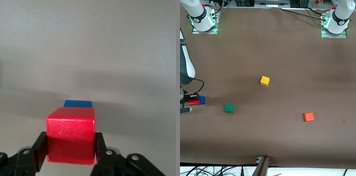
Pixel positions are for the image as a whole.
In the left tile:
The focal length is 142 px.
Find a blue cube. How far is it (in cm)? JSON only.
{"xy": [78, 104], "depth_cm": 24.8}
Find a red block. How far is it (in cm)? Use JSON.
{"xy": [71, 139], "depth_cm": 14.5}
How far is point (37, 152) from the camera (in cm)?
12.0
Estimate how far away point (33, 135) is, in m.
0.284
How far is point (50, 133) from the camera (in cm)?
14.6
